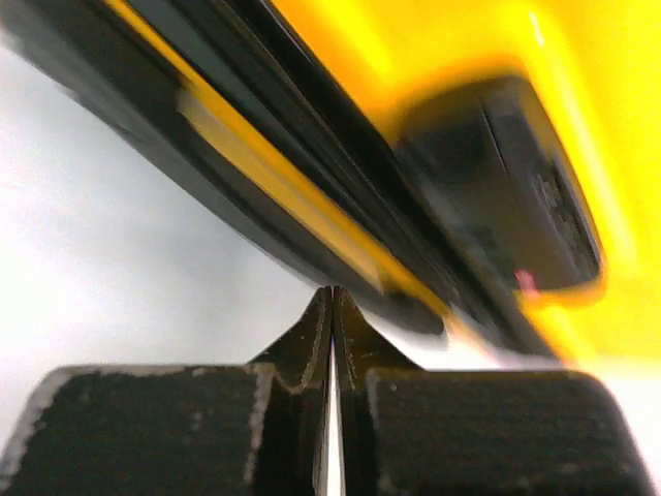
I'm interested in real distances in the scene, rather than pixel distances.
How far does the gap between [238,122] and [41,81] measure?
0.362 ft

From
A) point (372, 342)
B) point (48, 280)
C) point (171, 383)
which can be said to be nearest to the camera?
point (171, 383)

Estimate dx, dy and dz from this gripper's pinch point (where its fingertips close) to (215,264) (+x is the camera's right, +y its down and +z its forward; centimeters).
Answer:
(-6.6, -0.6, 7.7)

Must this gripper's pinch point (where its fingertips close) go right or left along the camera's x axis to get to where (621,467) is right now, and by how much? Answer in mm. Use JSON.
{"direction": "right", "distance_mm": 23}

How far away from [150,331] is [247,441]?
18.7 centimetres

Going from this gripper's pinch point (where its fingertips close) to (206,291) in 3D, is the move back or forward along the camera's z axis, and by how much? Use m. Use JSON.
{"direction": "forward", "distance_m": 0.073}

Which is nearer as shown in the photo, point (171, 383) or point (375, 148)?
point (171, 383)

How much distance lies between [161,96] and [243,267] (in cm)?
13.7

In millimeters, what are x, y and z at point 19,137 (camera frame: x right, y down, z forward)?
(-129, -43, 165)

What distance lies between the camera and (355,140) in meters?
0.136

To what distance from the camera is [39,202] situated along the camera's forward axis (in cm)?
17.0

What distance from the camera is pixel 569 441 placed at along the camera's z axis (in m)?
0.032

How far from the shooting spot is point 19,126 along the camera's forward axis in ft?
0.543

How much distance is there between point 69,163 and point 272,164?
0.344ft

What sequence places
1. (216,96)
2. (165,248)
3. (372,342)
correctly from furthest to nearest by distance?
(165,248)
(216,96)
(372,342)

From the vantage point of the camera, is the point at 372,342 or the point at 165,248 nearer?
the point at 372,342

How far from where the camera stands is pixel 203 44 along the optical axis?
108mm

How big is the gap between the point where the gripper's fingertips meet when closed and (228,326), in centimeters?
10.7

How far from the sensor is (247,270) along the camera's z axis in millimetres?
242

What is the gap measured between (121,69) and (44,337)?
0.125 metres

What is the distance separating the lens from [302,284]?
27.4 centimetres

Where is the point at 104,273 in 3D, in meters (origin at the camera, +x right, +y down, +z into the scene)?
(-0.106, 0.013, 0.187)

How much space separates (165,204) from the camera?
208 mm

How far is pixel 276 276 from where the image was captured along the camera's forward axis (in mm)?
257

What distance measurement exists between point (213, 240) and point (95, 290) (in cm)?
6.4

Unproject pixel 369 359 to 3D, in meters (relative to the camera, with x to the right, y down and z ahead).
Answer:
(0.007, 0.024, 0.084)

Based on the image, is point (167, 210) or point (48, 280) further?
point (167, 210)
